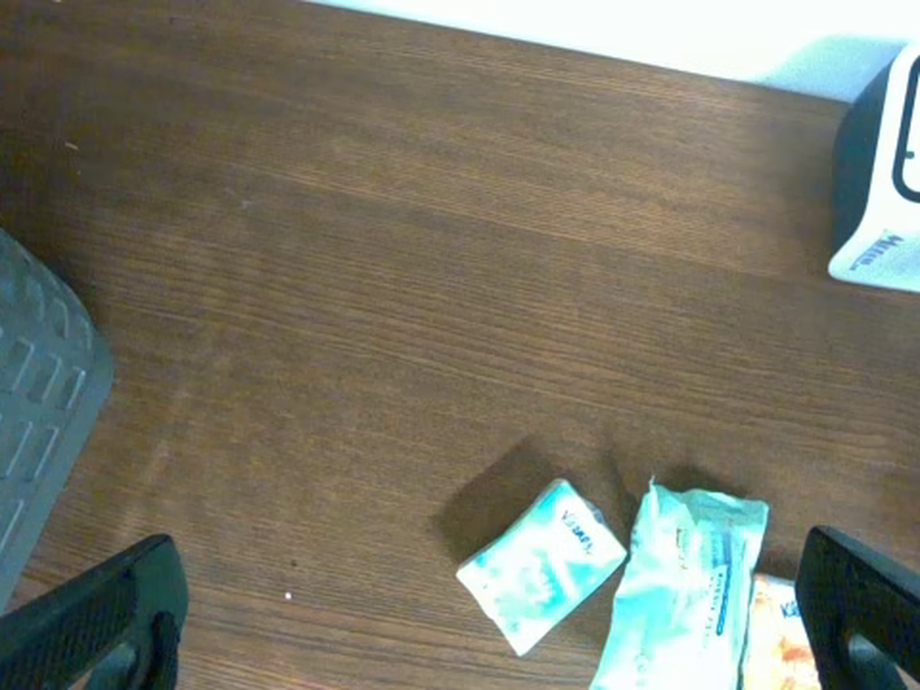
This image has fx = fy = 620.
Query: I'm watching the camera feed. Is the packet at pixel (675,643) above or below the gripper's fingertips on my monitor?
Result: below
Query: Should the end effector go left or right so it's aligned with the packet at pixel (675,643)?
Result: right
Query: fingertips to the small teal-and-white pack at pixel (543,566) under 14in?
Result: yes
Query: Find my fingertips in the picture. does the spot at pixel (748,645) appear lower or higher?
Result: lower
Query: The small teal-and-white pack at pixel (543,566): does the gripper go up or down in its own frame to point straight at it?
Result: down
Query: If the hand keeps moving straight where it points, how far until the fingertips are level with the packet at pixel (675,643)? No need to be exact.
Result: 14cm
